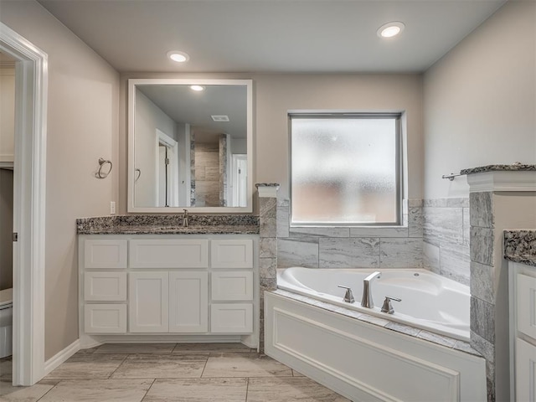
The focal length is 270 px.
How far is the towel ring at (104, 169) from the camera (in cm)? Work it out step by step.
Edge pixels: (104, 158), (99, 179)
Physical span: about 18.0 cm
Span in pixels = sqrt((104 - 99)^2 + (179 - 158)^2) = 22 px
Distance from the camera = focal length * physical span / span in pixels = 270 * 18.0 / 22 = 220.9 cm
